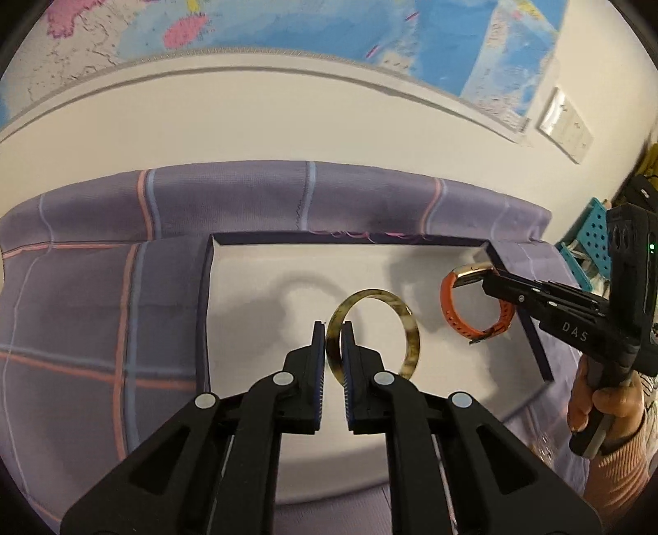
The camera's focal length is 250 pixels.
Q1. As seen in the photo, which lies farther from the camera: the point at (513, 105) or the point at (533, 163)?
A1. the point at (533, 163)

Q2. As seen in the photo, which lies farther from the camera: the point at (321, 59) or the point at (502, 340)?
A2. the point at (502, 340)

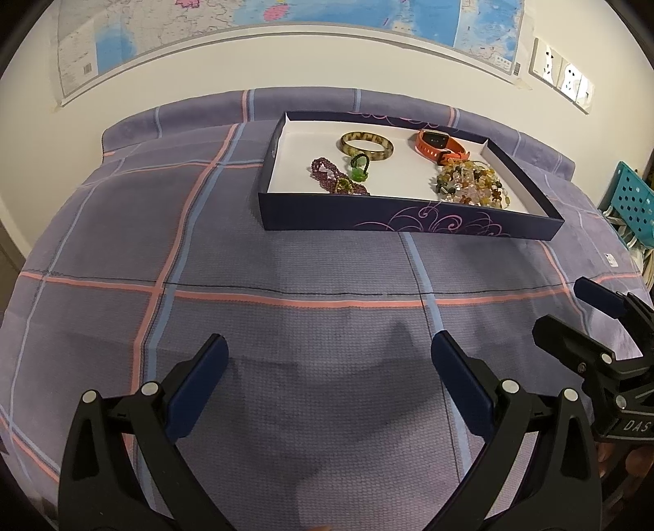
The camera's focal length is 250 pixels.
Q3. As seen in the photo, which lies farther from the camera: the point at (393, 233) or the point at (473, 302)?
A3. the point at (393, 233)

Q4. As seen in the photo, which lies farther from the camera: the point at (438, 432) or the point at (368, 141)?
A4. the point at (368, 141)

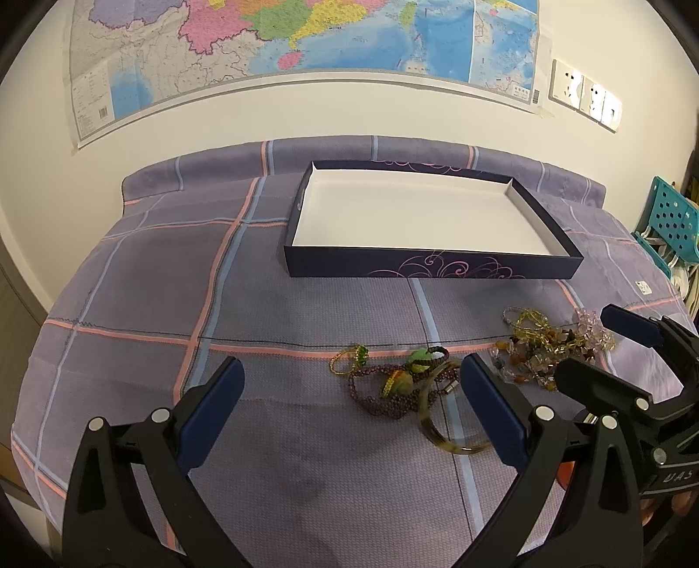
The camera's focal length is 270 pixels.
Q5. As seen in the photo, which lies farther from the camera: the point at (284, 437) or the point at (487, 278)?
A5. the point at (487, 278)

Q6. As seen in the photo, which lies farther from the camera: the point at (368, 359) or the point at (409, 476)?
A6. the point at (368, 359)

